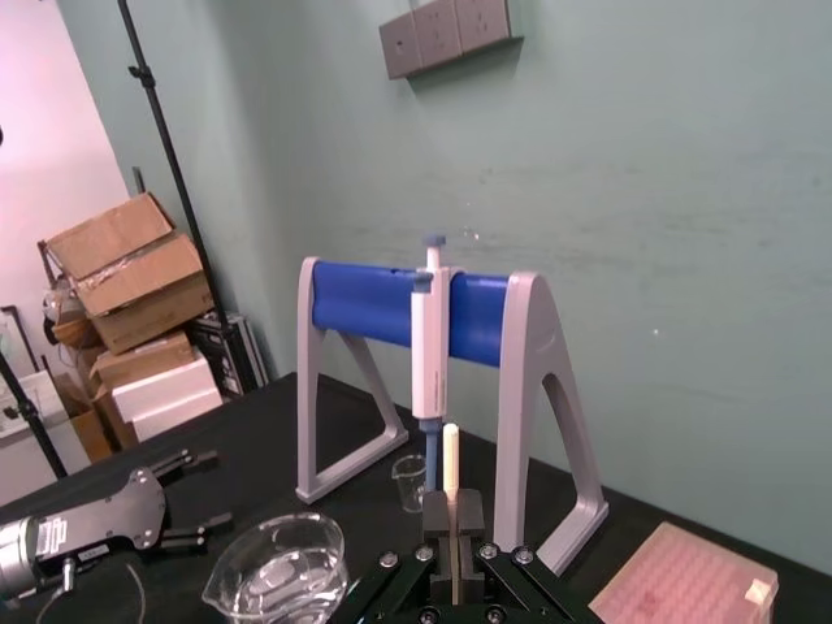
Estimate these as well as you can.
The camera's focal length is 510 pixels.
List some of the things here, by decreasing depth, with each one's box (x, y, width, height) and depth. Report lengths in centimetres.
1. brown cardboard box: [72, 410, 41, 53], 202.5 cm
2. brown cardboard box: [92, 385, 46, 65], 190.9 cm
3. brown cardboard box: [75, 233, 127, 84], 176.3 cm
4. brown cardboard box: [90, 332, 104, 57], 175.3 cm
5. brown cardboard box: [91, 270, 122, 84], 174.6 cm
6. white box: [112, 350, 105, 72], 171.5 cm
7. white box: [133, 387, 89, 55], 170.7 cm
8. brown cardboard box: [47, 194, 126, 86], 169.2 cm
9. white box: [0, 372, 90, 134], 114.0 cm
10. black tripod pole: [0, 352, 68, 128], 104.5 cm
11. gray wall socket: [380, 13, 42, 66], 84.2 cm
12. small glass beaker: [391, 455, 35, 59], 57.4 cm
13. small glass beaker: [202, 514, 145, 110], 38.0 cm
14. blue and gray stand: [296, 257, 312, 316], 36.8 cm

